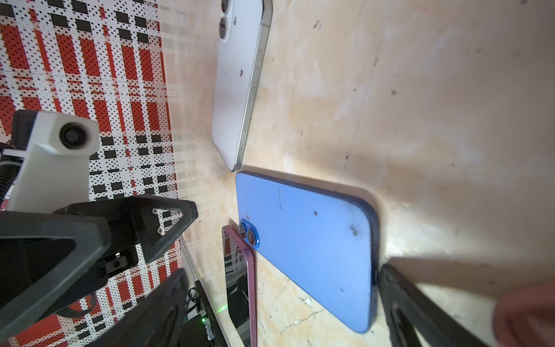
(1) If the arm drove the camera straight at either of the blue phone at (315, 228) or the pale lilac phone at (238, 252) at the same speed, which would leave less time to stop before impact?
Solution: The blue phone.
(2) Would a line sliding down from the top of the photo reach the white phone at (245, 19) before the blue phone at (315, 228)?
Solution: Yes.
